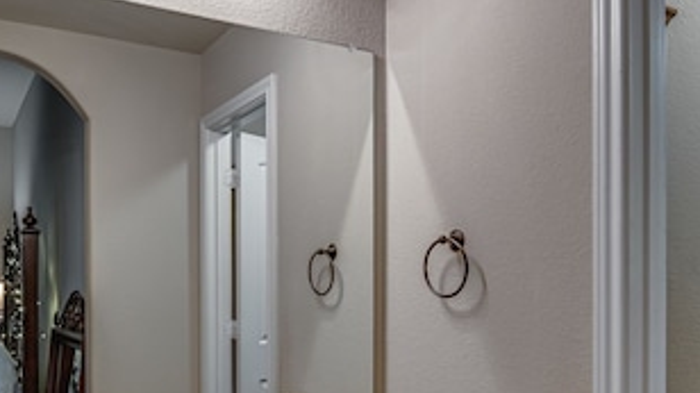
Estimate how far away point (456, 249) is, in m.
1.652
